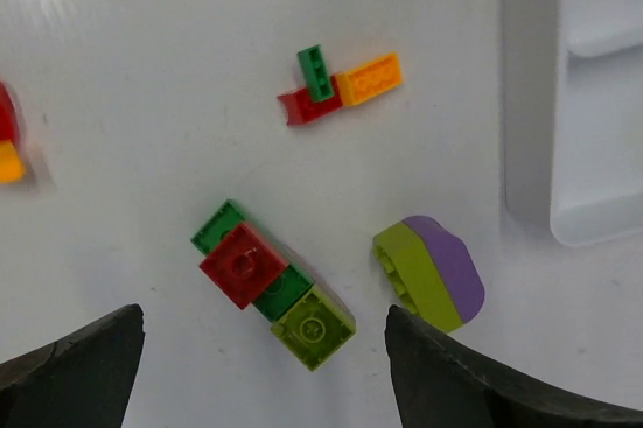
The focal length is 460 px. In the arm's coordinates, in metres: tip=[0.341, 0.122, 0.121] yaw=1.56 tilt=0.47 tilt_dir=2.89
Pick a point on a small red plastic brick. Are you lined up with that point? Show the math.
Small red plastic brick: pixel (244, 264)
Going straight down, the gripper lands at: (249, 226)
Offset right in the image: about -0.003 m
Offset up in the image: about -0.018 m
Image right, in the arm's axes = (cos(yaw), sin(yaw)) = (cos(1.56), sin(1.56)) = (0.011, 1.000)
Image up, in the arm's axes = (-sin(yaw), cos(yaw)) = (-1.000, 0.011)
Move = offset right * image right + offset up * image up = -0.003 * (0.011, 1.000) + (-0.018) * (-1.000, 0.011) = (0.018, -0.003) m
Target = tip + move = (0.341, 0.122) + (0.018, -0.003) = (0.359, 0.119) m
Length of the move = sqrt(0.018^2 + (-0.003)^2) = 0.018 m
Lined up (within 0.02 m)? 0.018 < 0.02, so yes
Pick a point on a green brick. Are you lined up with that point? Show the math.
Green brick: pixel (314, 328)
Going straight down, the gripper lands at: (249, 226)
Offset right in the image: about 0.032 m
Offset up in the image: about -0.052 m
Image right, in the arm's axes = (cos(yaw), sin(yaw)) = (cos(1.56), sin(1.56)) = (0.011, 1.000)
Image up, in the arm's axes = (-sin(yaw), cos(yaw)) = (-1.000, 0.011)
Move = offset right * image right + offset up * image up = 0.032 * (0.011, 1.000) + (-0.052) * (-1.000, 0.011) = (0.052, 0.031) m
Target = tip + move = (0.341, 0.122) + (0.052, 0.031) = (0.393, 0.153) m
Length of the move = sqrt(0.052^2 + 0.031^2) = 0.061 m
Lined up (within 0.02 m)? 0.061 >= 0.02, so no
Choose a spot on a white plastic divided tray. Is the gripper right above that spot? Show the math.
White plastic divided tray: pixel (574, 110)
Going straight down, the gripper lands at: (249, 226)
Offset right in the image: about 0.184 m
Offset up in the image: about 0.050 m
Image right, in the arm's axes = (cos(yaw), sin(yaw)) = (cos(1.56), sin(1.56)) = (0.011, 1.000)
Image up, in the arm's axes = (-sin(yaw), cos(yaw)) = (-1.000, 0.011)
Move = offset right * image right + offset up * image up = 0.184 * (0.011, 1.000) + 0.050 * (-1.000, 0.011) = (-0.048, 0.185) m
Target = tip + move = (0.341, 0.122) + (-0.048, 0.185) = (0.293, 0.307) m
Length of the move = sqrt((-0.048)^2 + 0.185^2) = 0.191 m
Lined up (within 0.02 m)? 0.191 >= 0.02, so no
